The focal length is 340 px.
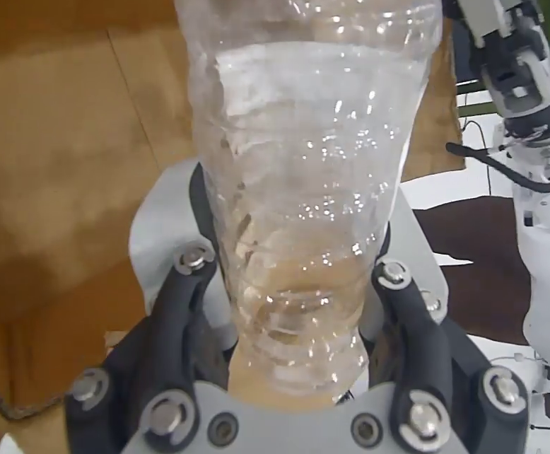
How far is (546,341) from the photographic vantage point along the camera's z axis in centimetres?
46.6

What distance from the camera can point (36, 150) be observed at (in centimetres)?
30.3

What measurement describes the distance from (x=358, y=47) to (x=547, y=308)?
21.10 inches

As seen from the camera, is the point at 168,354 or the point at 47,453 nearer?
the point at 168,354

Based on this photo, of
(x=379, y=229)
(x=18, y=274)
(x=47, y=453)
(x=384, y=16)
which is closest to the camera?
(x=384, y=16)

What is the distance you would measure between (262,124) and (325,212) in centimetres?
2.6

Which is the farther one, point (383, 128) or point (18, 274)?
point (18, 274)

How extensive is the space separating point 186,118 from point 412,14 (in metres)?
0.356

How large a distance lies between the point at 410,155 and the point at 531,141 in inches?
4.06

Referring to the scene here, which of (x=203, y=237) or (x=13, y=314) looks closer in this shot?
(x=203, y=237)

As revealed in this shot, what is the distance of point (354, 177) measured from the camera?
7.9 cm

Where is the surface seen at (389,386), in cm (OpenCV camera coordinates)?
(2.2, 3.1, 6.7)

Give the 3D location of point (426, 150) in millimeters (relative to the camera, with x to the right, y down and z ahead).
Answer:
(150, -75, 318)

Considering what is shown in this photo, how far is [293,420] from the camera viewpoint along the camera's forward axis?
0.200 ft

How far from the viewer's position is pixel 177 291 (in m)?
0.085

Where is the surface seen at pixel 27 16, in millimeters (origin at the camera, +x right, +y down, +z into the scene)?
(-186, -156, 238)

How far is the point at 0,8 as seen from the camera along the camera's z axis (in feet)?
0.696

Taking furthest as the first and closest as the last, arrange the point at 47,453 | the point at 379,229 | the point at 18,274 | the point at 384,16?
the point at 18,274, the point at 47,453, the point at 379,229, the point at 384,16

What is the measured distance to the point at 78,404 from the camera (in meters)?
0.070

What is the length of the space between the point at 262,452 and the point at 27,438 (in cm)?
20.0

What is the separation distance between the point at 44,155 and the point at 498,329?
0.872 meters

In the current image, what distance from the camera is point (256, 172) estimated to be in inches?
2.98

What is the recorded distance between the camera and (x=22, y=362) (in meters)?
0.227
